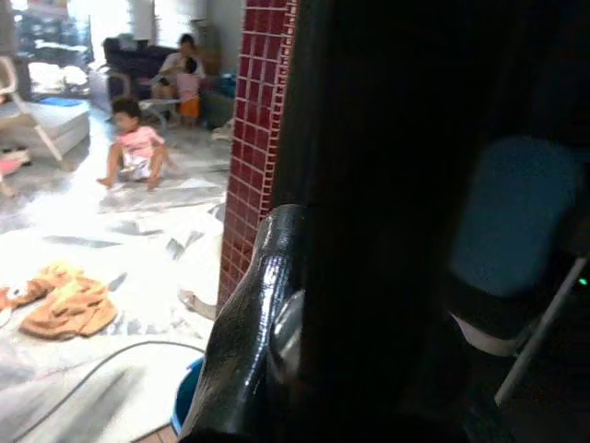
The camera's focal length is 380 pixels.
**Question:** Which object, the spot at pixel <325, 203> or the spot at pixel <17, 284>, has more distance to the camera?
**Answer:** The spot at pixel <17, 284>.

**Question:** How much further from the lens than the spot at pixel <306, 352> is the spot at pixel <515, 345>?
**Answer:** 74.0 cm.

**Question:** camera distance: the spot at pixel <354, 106> less than the orange crumpled cloth? Yes or no? It may not be in the frame, in which case answer not visible.
**Answer:** Yes.

